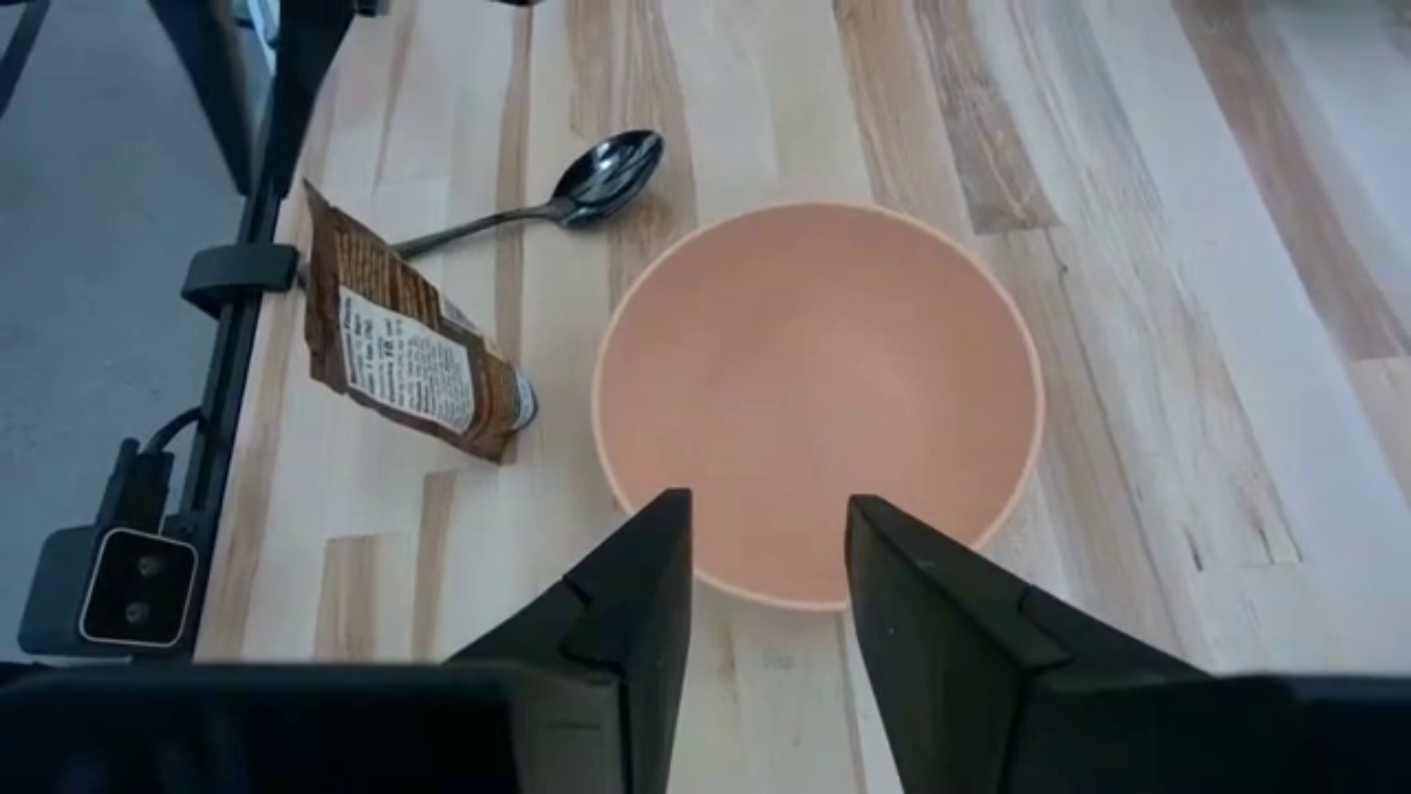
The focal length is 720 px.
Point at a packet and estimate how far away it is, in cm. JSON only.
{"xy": [404, 356], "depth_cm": 25.5}
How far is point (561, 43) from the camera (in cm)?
42.1
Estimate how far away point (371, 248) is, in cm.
26.2
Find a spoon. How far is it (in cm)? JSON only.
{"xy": [605, 177], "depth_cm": 34.9}
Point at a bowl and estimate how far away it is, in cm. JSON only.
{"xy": [816, 376], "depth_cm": 30.4}
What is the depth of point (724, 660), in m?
0.280
